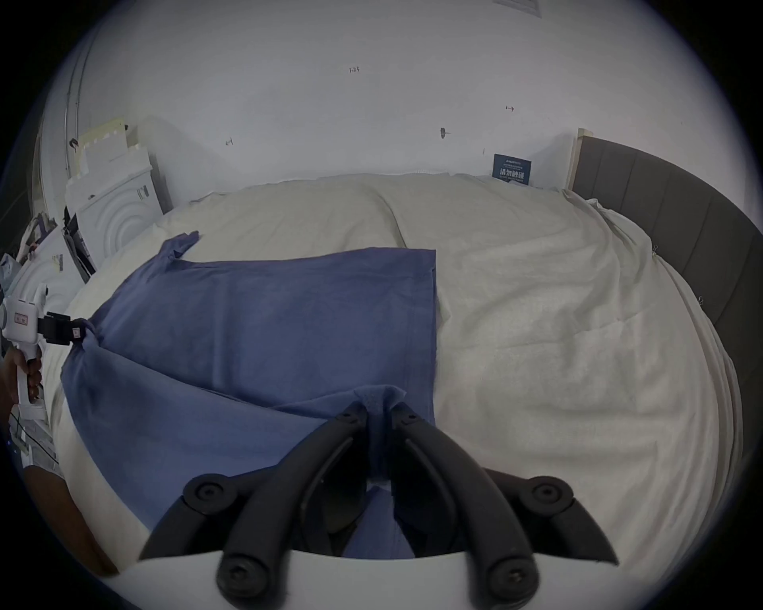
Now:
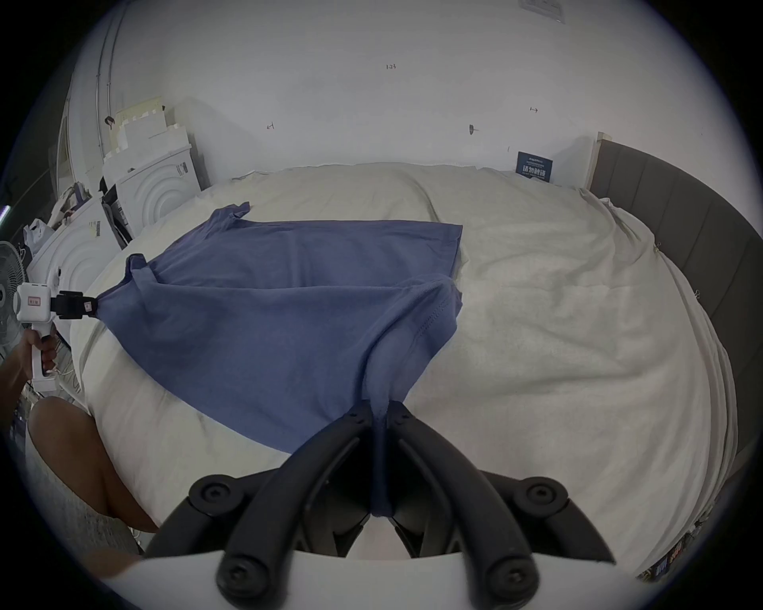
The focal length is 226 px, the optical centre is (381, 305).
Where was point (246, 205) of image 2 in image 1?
[194, 235]
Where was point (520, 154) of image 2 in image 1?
[496, 156]
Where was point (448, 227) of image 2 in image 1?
[418, 254]
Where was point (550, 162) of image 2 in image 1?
[528, 163]
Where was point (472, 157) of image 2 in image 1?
[445, 163]
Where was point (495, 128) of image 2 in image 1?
[468, 131]
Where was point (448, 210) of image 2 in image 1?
[419, 232]
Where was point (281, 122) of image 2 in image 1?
[241, 137]
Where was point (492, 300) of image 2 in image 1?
[485, 375]
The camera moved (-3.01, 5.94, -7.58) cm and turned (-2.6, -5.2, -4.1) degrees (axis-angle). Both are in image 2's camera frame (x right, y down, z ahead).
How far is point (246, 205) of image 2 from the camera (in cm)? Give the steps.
Match in image 1: (194, 235)
Lens distortion: too large to triangulate
Depth ≈ 50.2 cm
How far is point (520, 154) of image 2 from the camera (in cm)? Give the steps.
Match in image 1: (496, 156)
Lens distortion: too large to triangulate
Depth ≈ 72.7 cm
